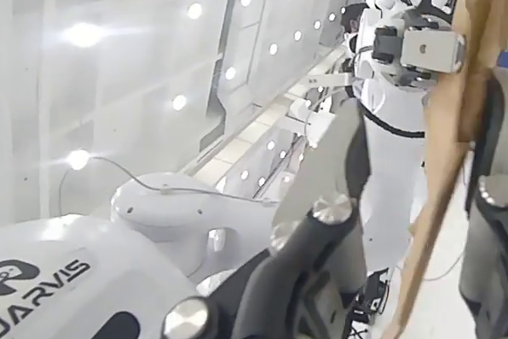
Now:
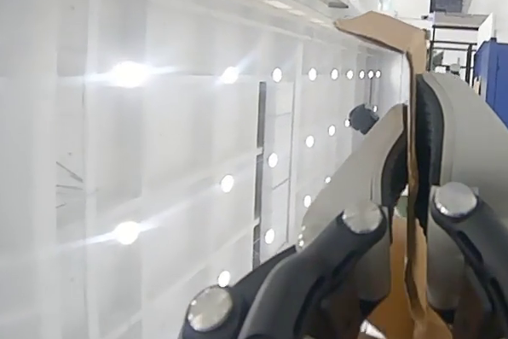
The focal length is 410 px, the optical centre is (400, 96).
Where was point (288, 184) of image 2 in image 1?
[257, 27]
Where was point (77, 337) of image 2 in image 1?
[27, 127]
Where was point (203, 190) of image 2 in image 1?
[168, 12]
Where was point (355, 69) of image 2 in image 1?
out of view
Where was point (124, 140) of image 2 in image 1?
out of view
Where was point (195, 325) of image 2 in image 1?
on the gripper
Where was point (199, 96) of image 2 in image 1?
out of view
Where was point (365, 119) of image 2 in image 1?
out of view
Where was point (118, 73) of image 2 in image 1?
out of view
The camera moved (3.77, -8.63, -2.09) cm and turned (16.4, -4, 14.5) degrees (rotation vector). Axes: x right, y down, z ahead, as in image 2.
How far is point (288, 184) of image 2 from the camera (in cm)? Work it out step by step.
Same point in image 1: (257, 27)
Lens distortion: small
Without the rotation = (257, 27) rotated by (-16.4, 4, -14.5) degrees = (290, 178)
Shift in y = 178 − 184 = -6 px, too small to triangulate
Depth ≈ 641.7 cm
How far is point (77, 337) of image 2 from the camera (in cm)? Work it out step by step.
Same point in image 1: (27, 127)
Lens distortion: too large to triangulate
Depth ≈ 325.8 cm
